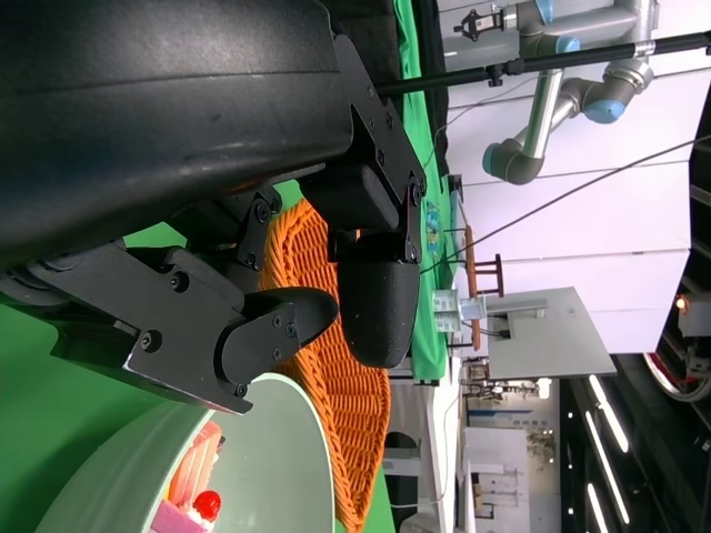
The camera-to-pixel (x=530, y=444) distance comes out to 17.7 feet.
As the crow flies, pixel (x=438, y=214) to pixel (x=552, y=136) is 3.4 feet.
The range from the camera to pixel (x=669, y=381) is 14.4 feet.
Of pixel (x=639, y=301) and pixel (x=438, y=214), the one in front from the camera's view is pixel (x=438, y=214).
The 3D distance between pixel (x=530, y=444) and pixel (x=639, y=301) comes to 13.1 feet.
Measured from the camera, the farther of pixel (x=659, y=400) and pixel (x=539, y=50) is pixel (x=659, y=400).
